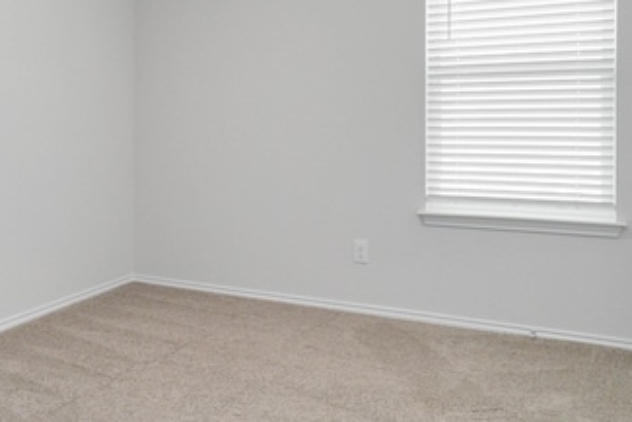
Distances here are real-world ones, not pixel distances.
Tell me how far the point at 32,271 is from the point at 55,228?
28 centimetres

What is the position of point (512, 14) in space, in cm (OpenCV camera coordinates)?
(99, -100, 312)

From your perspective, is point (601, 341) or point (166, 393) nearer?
point (166, 393)

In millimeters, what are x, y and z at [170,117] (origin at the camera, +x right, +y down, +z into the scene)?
(-964, -619, 3970)

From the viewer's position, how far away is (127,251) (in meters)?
4.12

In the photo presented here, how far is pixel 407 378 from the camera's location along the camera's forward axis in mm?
2712

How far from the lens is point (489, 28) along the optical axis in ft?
10.4

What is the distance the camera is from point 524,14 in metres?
3.10

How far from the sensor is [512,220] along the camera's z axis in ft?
10.5

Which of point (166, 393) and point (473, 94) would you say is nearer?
point (166, 393)

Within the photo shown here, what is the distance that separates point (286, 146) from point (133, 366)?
5.09 feet

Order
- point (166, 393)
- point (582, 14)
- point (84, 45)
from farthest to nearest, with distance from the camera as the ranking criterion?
point (84, 45) → point (582, 14) → point (166, 393)

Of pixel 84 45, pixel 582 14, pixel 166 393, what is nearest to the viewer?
pixel 166 393

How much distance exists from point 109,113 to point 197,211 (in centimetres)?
84

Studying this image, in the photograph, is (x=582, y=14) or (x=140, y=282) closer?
(x=582, y=14)

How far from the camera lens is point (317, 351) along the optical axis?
3000mm

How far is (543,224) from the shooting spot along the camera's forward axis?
10.4 ft

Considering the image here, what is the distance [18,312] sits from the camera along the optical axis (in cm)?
327

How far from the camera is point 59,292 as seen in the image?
3.56m

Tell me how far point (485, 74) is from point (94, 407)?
7.83 ft

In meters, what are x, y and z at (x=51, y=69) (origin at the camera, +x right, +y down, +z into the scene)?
(-1.50, -0.81, 3.35)

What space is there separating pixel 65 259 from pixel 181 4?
1.75m

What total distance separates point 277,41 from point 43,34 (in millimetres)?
1333
